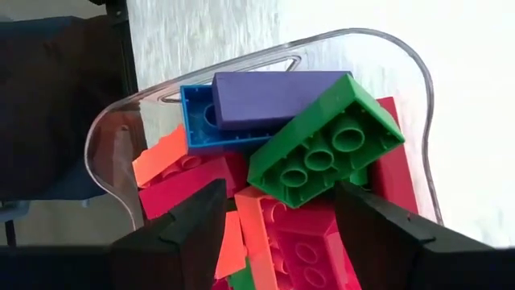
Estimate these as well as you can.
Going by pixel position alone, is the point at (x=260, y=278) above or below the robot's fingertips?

The point at (x=260, y=278) appears below the robot's fingertips in the image.

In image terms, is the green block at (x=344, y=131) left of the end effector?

No.

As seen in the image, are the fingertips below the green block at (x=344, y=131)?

Yes.

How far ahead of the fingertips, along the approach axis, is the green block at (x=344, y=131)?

About 6mm along the axis.

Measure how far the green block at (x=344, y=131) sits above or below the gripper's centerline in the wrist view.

24mm up in the wrist view.

